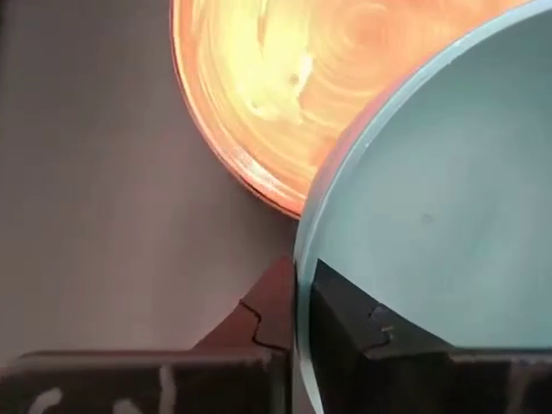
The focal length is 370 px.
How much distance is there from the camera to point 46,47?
25.7cm

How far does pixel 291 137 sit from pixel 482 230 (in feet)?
0.489

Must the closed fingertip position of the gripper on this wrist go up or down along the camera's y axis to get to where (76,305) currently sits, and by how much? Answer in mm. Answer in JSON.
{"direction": "down", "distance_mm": 54}

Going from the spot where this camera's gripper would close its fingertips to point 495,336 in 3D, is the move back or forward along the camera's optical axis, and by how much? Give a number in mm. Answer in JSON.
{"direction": "forward", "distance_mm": 30}

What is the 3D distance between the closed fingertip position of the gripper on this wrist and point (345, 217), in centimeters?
2.2

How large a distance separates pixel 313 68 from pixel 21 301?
0.273 metres

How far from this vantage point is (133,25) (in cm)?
25.8

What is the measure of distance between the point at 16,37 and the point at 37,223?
0.435ft

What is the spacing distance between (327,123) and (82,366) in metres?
0.242

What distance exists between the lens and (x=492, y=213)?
0.131 metres

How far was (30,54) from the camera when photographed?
0.257 m

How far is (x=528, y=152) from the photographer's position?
4.81 inches

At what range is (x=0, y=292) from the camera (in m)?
0.270

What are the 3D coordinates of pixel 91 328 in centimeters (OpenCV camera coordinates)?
(-14.0, 9.2, 27.5)

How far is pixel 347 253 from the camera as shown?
0.119 metres

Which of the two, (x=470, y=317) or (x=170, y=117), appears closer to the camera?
(x=470, y=317)

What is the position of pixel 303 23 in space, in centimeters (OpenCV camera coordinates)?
(1.8, -12.4, 25.2)

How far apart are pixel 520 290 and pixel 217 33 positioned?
218mm

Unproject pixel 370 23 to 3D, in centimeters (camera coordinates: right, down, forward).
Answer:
(6.5, -12.6, 25.7)

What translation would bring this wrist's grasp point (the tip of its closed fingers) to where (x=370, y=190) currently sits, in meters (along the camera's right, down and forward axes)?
(0.022, -0.025, 0.004)

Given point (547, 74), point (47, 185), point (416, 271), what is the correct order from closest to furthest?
point (547, 74)
point (416, 271)
point (47, 185)

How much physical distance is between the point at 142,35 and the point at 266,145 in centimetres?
11.9

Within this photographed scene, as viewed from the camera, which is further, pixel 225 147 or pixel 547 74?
pixel 225 147

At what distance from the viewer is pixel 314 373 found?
88 millimetres

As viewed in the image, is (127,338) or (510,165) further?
(127,338)

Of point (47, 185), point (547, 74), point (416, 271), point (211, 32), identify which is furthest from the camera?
point (47, 185)

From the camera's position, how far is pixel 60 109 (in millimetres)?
261
